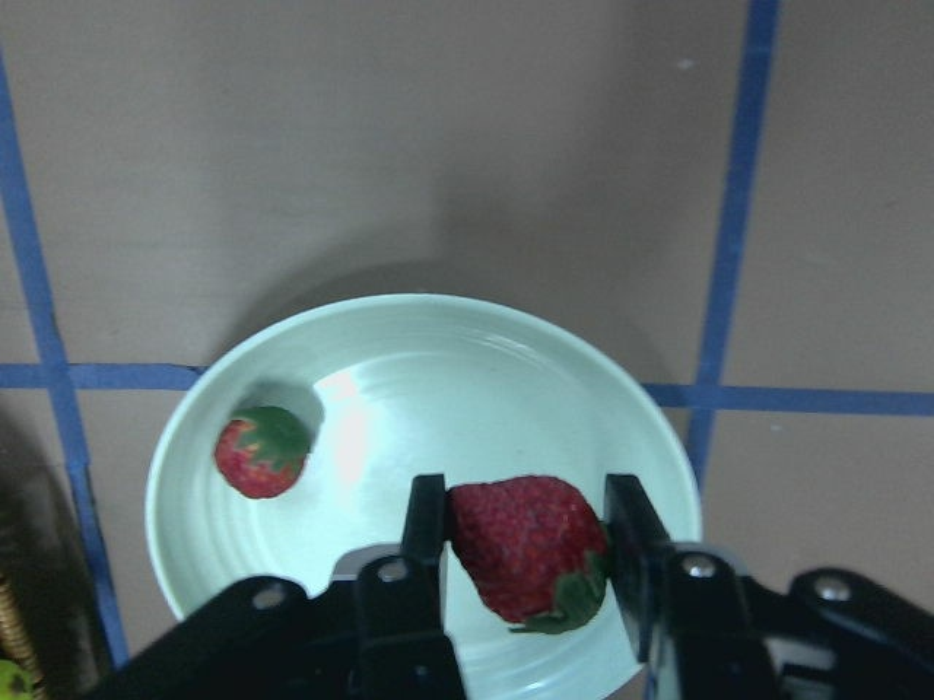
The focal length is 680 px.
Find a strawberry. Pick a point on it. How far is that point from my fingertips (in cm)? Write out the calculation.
Where the fingertips would meet: at (527, 513), depth ≈ 15.9 cm
Strawberry: at (530, 546), depth ≈ 13.8 cm
Ahead = object depth - fingertip depth = 13.8 - 15.9 = -2.1 cm
Right of the fingertips ≈ -0.1 cm
Down from the fingertips ≈ 0.2 cm
Total distance = √(ahead² + right² + down²) = √((-2.1)² + (-0.1)² + 0.2²) = 2.1 cm
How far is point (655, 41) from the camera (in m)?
0.209
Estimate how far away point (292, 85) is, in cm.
21.3
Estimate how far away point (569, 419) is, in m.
0.248
